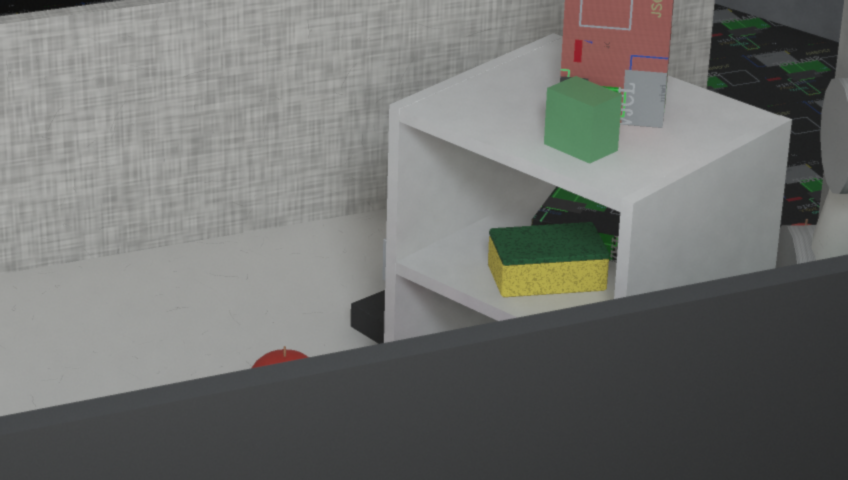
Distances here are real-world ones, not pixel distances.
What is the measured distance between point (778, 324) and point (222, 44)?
1069mm

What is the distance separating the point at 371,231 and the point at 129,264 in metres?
0.274

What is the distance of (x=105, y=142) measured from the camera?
8.182 ft

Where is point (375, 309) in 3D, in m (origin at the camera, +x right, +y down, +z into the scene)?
(-0.050, 0.071, 2.411)

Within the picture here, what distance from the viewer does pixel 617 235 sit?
2.201 metres

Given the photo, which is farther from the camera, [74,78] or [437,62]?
[437,62]

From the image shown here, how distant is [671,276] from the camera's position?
2.063m

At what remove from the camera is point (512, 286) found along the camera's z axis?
2.142 meters

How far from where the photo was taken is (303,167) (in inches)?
102.55

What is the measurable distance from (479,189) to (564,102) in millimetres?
247

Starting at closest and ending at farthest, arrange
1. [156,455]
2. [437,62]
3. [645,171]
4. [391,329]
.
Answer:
[156,455] < [645,171] < [391,329] < [437,62]

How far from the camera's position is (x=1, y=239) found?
8.190 feet

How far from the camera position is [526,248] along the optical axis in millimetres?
2150

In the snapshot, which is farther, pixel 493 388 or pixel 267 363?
pixel 267 363

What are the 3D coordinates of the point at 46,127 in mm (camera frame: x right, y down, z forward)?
(-393, -117, 2459)

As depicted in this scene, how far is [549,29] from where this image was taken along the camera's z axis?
8.700 ft

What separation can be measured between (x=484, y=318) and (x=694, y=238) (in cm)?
33.6
